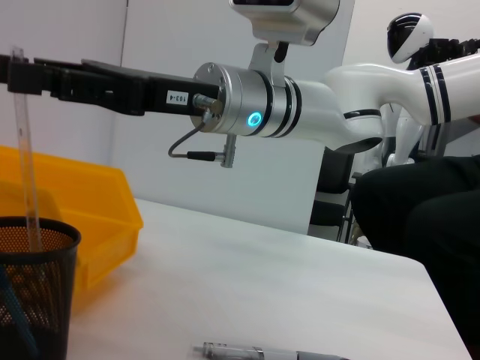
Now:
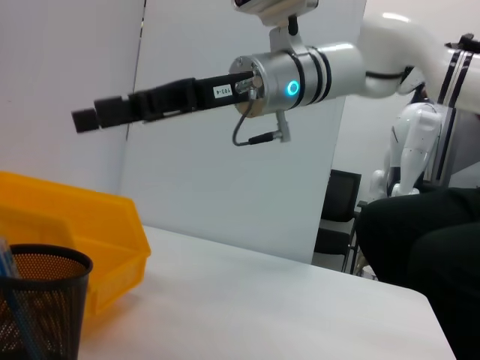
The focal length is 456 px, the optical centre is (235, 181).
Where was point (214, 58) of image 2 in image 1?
[205, 24]
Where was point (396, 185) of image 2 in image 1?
[391, 155]
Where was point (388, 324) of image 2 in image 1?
[384, 293]
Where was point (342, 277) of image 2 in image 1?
[336, 247]
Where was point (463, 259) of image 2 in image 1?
[459, 228]
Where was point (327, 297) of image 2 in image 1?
[323, 267]
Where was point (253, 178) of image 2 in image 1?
[247, 149]
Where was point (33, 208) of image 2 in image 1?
[19, 180]
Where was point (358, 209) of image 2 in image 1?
[353, 180]
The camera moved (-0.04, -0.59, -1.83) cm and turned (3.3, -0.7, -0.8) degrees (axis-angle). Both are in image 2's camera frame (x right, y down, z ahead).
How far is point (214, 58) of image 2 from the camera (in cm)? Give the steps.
Same point in image 1: (205, 24)
Lens distortion: small
Corrected for the turn = (205, 24) rotated by (-3.3, 0.7, 0.8) degrees = (213, 53)
Shift in y = 53 - 58 = -5 px, too small to triangulate
Depth by eye: about 85.7 cm
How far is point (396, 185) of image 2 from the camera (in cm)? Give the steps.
Same point in image 1: (391, 155)
Lens distortion: small
Corrected for the turn = (391, 155) rotated by (-3.3, 0.7, 0.8) degrees = (397, 183)
Shift in y = 183 - 185 = -2 px, too small to triangulate
Depth by eye: about 198.2 cm
